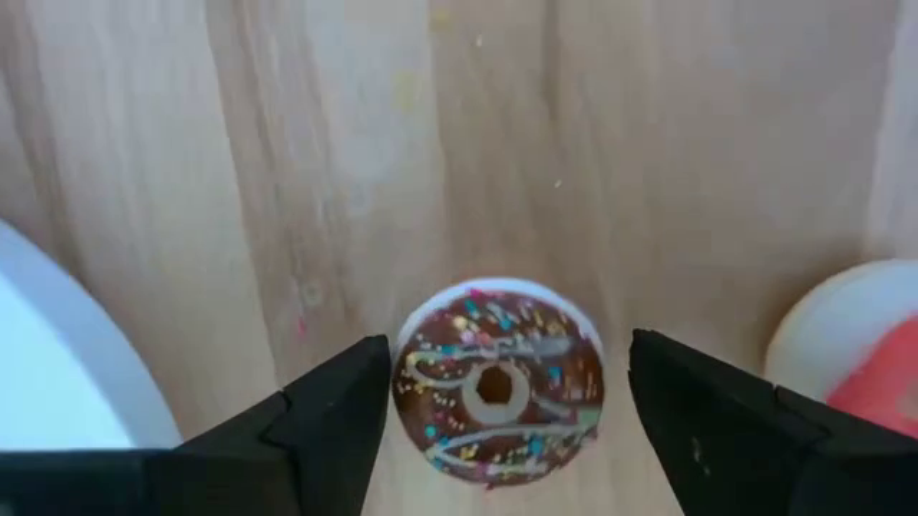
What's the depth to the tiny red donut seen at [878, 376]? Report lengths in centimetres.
Approx. 9.3 centimetres.

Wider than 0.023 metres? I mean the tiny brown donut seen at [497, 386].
Yes.

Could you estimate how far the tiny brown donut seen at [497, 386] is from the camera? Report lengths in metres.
Approx. 0.097 metres.

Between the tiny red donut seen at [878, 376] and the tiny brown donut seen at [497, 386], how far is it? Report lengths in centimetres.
Approx. 7.7 centimetres.

